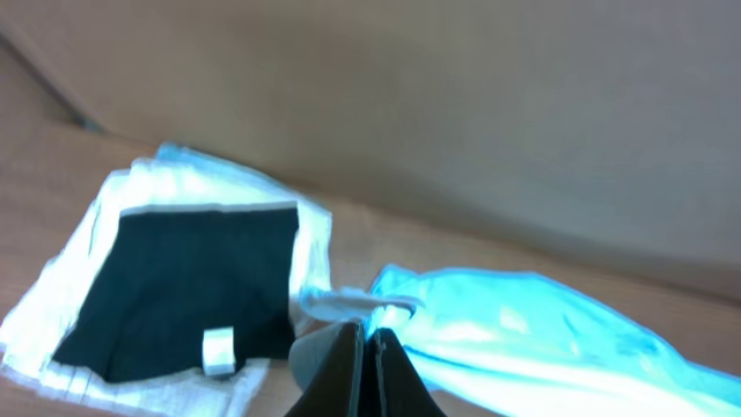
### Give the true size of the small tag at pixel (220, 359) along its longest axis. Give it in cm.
around 4.1cm

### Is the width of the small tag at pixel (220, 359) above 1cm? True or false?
true

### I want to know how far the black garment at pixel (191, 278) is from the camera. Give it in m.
Somewhere near 0.363m.

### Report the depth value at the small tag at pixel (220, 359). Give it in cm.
34.4cm or so.

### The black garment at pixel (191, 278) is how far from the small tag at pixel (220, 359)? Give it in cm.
roughly 8.2cm

